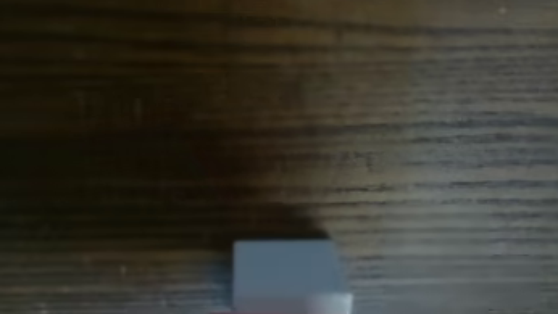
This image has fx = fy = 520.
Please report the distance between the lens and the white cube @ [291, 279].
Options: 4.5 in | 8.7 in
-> 4.5 in
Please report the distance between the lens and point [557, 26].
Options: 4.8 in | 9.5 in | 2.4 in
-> 4.8 in
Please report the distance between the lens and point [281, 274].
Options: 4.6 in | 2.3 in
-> 4.6 in
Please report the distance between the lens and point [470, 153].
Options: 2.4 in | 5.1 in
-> 5.1 in
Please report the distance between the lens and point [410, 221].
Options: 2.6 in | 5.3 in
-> 5.3 in
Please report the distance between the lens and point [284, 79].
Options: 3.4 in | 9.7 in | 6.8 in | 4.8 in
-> 4.8 in
